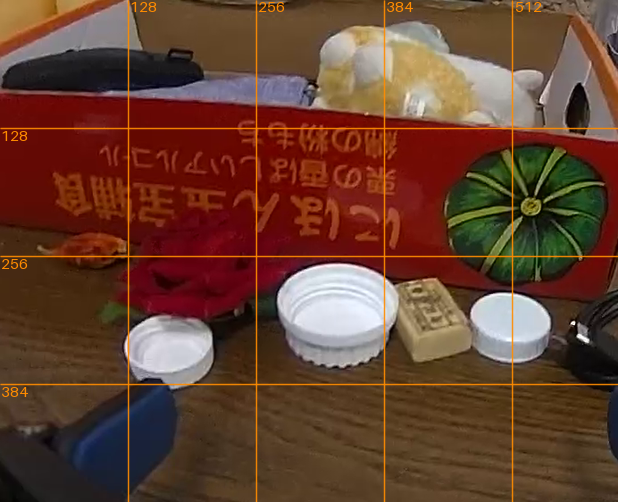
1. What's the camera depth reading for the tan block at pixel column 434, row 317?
approximately 22.5 cm
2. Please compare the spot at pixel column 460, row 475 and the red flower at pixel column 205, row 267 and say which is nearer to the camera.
the spot at pixel column 460, row 475
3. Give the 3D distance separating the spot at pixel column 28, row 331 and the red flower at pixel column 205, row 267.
approximately 7.9 cm
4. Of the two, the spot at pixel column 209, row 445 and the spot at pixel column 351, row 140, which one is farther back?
the spot at pixel column 351, row 140
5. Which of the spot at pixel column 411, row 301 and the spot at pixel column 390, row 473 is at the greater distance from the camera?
the spot at pixel column 411, row 301
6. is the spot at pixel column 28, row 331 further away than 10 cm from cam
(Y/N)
Y
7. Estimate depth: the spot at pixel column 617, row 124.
approximately 24.1 cm
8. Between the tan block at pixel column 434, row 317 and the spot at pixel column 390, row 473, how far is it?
approximately 6.2 cm
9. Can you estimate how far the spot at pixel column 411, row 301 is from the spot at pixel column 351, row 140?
approximately 6.1 cm
